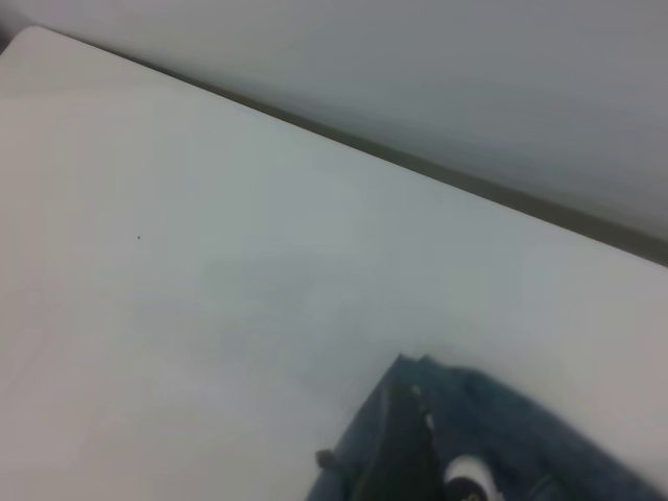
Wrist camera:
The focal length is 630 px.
From where this photo was taken, how far away is the spot seen at 543,438, in cm? Return JSON.
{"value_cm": 47.2}

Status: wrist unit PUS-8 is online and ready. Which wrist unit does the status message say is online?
The status message says wrist unit PUS-8 is online.

Is the gap between the camera and pixel 184,321 smaller than 37 centimeters? Return JSON.
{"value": false}

How far into the scene is pixel 306,258, counting from the camera, in cm? Return JSON.
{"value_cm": 59.5}

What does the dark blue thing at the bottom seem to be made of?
It looks like it's made of fabric.

How far is pixel 105,404 away from the spot seen at 543,438, in cm? Return JSON.
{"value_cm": 38.0}

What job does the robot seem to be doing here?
Possibly handling a dark blue cloth

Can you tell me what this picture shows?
A plain white surface, with a dark blue piece of what looks like cloth at the bottom and a pale grey area beyond the surface's edge.

